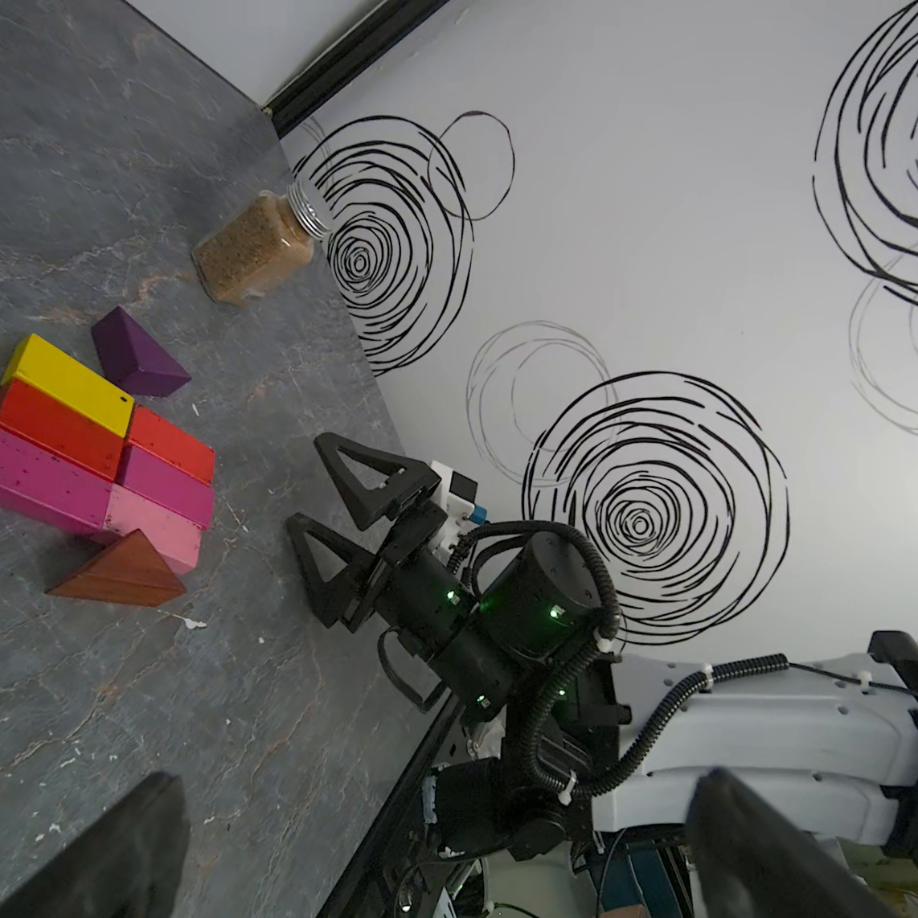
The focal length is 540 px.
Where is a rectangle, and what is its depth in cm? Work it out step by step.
Position in the image: (14, 473)
Opposite edges: (25, 514), (55, 455)
Size in the image = sqrt((55 - 25)^2 + (514 - 455)^2) = 66 px
True size ≈ 3.1 cm
Distance = focal length * true size / size in the image = 540 * 3.1 / 66 = 25.4 cm
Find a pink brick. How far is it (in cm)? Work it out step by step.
Position in the image: (169, 530)
Opposite edges: (106, 512), (199, 553)
Size in the image = sqrt((199 - 106)^2 + (553 - 512)^2) = 102 px
True size ≈ 5.7 cm
Distance = focal length * true size / size in the image = 540 * 5.7 / 102 = 30.2 cm
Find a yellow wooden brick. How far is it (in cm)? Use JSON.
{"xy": [40, 363], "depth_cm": 28.7}
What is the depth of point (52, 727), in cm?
24.5
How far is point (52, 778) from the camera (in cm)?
23.8
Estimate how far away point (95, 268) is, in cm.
36.3
